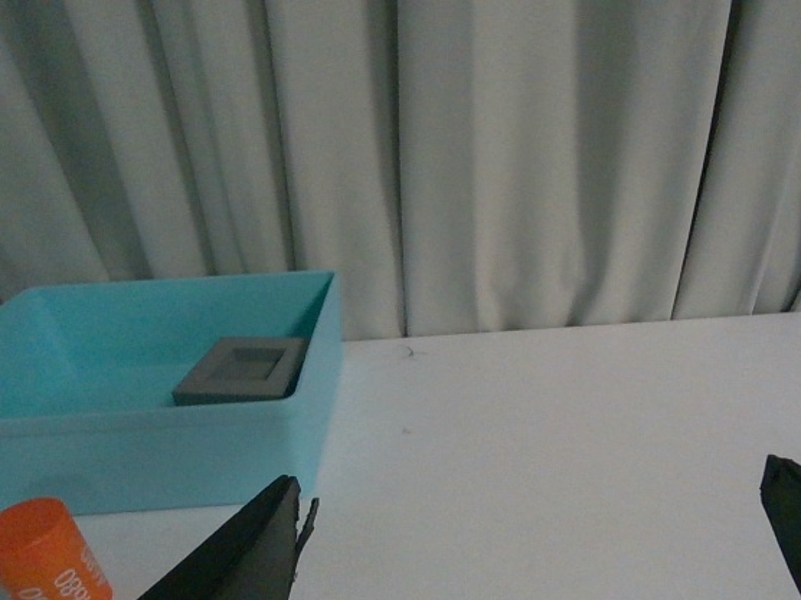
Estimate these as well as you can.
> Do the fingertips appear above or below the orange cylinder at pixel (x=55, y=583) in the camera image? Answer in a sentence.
The fingertips appear above the orange cylinder at pixel (x=55, y=583) in the camera image.
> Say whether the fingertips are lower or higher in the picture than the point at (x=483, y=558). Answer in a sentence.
In the picture, the fingertips appear higher than the point at (x=483, y=558).
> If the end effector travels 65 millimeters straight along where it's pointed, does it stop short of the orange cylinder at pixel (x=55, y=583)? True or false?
true
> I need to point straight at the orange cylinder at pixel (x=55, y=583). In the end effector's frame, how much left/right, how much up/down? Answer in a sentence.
The alignment correction needed for the orange cylinder at pixel (x=55, y=583) in the gripper's frame is 26 centimeters left and 23 centimeters down.
